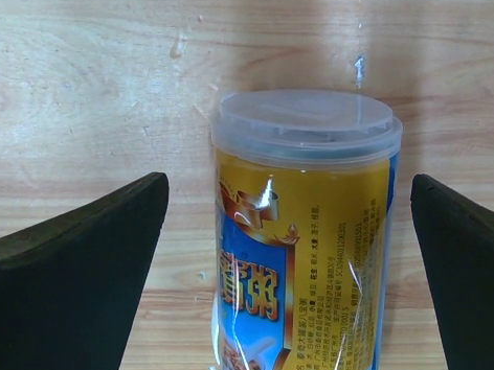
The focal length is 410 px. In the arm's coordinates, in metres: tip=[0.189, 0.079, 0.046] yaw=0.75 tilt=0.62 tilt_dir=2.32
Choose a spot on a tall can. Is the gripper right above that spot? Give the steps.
Tall can: pixel (307, 156)
Going straight down, the gripper lands at: (288, 185)
Error right in the image ≈ 0.006 m
Error up in the image ≈ 0.020 m
Image right, in the arm's axes = (cos(yaw), sin(yaw)) = (cos(0.75), sin(0.75)) = (0.732, 0.682)
Image up, in the arm's axes = (-sin(yaw), cos(yaw)) = (-0.682, 0.732)
Move = error right × image right + error up × image up = 0.006 × (0.732, 0.682) + 0.020 × (-0.682, 0.732) = (-0.009, 0.019) m
Target = tip + move = (0.189, 0.079) + (-0.009, 0.019) = (0.180, 0.098) m
Length of the move = √((-0.009)² + 0.019²) = 0.021 m
Lined up (within 0.02 m)? 0.021 ≥ 0.02, so no
